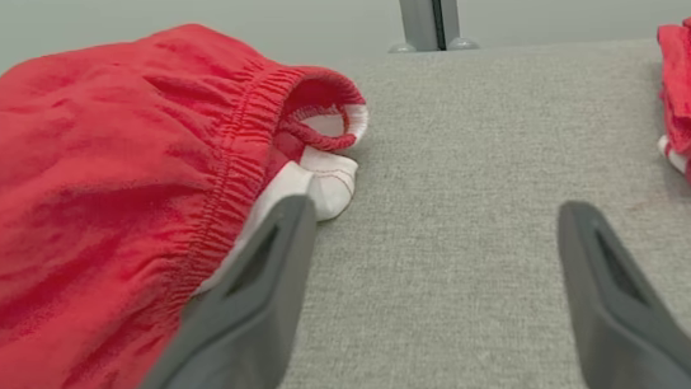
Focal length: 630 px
Between the spot at pixel column 184, row 289 and the spot at pixel column 684, row 89, what's closest to the camera?
The spot at pixel column 184, row 289
what's the real distance the spot at pixel column 684, row 89 to the spot at pixel column 476, row 103
A rough figure will do. Don't use digits.
One hundred nine millimetres
Compared with the spot at pixel column 219, row 359, is the spot at pixel column 374, row 254 closer to the camera?
No
What's the camera's distance to the spot at pixel column 476, row 103? A rough figure will do. Don't use digits.
Three hundred thirty-one millimetres
Between the spot at pixel column 17, row 308 and the spot at pixel column 456, row 131, what's closest to the camera?
The spot at pixel column 17, row 308
